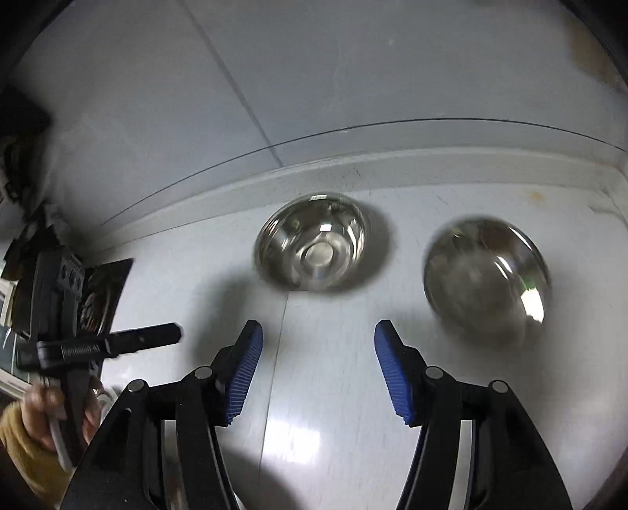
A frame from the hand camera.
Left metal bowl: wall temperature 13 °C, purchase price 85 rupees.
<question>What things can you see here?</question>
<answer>Two shiny metal bowls, a white counter, a grey wall, black gripper fingers with blue pads, and a person's hand by a black device.</answer>
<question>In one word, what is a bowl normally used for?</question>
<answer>Holding</answer>
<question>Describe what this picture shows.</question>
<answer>A black gripper with blue-padded fingers reaches over a white surface toward a pair of shiny round vessels, while someone in a yellow sleeve is partly visible at the left.</answer>
<question>What's the depth of pixel (404, 277) in this frame? (in inches) Answer in JSON.</question>
<answer>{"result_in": 9.7}</answer>
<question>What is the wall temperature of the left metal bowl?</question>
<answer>The wall temperature of the left metal bowl is 13 °C.</answer>
<question>Check whether the raised back ledge near (432, 164) lies at a greater depth than pixel (113, 321). Answer in JSON.</question>
<answer>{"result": false}</answer>
